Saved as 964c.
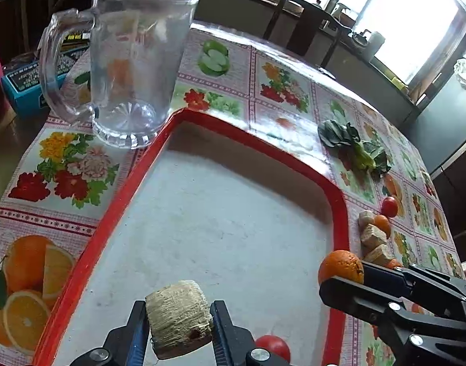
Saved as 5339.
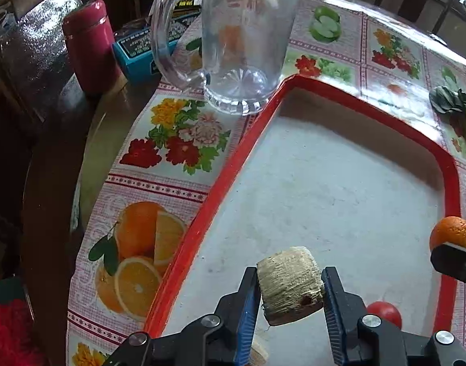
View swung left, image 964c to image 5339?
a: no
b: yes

b

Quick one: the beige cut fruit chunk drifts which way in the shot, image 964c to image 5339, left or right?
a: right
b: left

a

